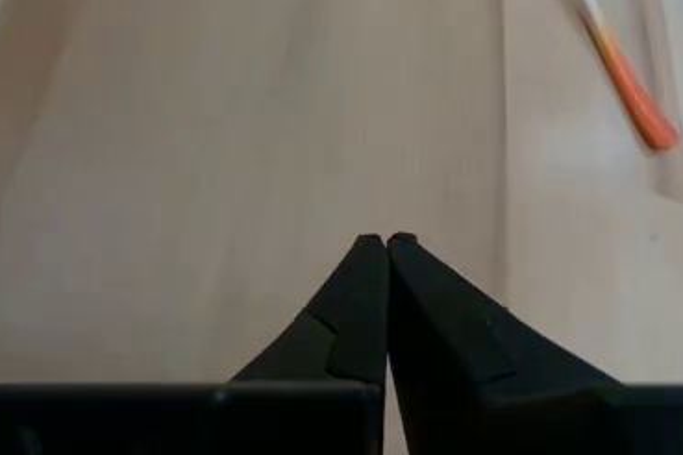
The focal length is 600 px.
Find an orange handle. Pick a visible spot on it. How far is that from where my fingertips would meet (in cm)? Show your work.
Where the fingertips would meet: at (393, 258), depth ≈ 10.9 cm
Orange handle: at (654, 124), depth ≈ 22.2 cm
Ahead = object depth - fingertip depth = 22.2 - 10.9 = 11.3 cm
Right of the fingertips ≈ 10.8 cm
Down from the fingertips ≈ -3.0 cm
Distance = sqrt(ahead^2 + right^2 + down^2) = sqrt(11.3^2 + 10.8^2 + (-3.0)^2) = 15.9 cm
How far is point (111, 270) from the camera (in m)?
0.119
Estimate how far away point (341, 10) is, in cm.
17.2
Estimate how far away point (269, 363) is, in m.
0.062
